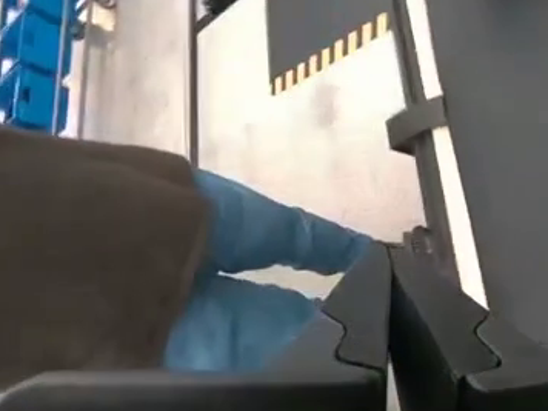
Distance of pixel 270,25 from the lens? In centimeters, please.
The camera is 204.5 cm from pixel 270,25.
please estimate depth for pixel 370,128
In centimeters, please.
Depth: 154.1 cm.
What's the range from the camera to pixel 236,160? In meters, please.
2.107 m or so.
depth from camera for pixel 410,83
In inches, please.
It's about 16.1 in away.
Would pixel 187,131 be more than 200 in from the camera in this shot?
Nope
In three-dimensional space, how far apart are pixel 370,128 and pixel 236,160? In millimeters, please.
My estimate is 727 mm.
